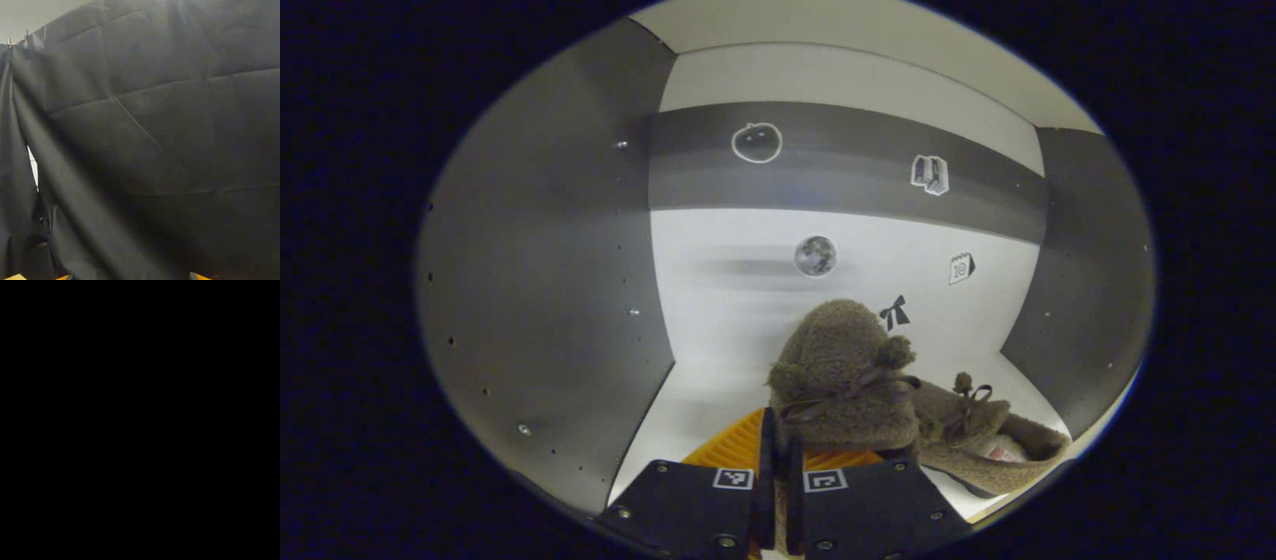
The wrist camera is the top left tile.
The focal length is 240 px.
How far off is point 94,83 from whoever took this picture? around 838 mm
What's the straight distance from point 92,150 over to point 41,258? around 666 mm
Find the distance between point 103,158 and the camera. around 810 mm
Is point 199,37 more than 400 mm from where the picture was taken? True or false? true
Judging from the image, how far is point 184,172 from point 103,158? around 292 mm
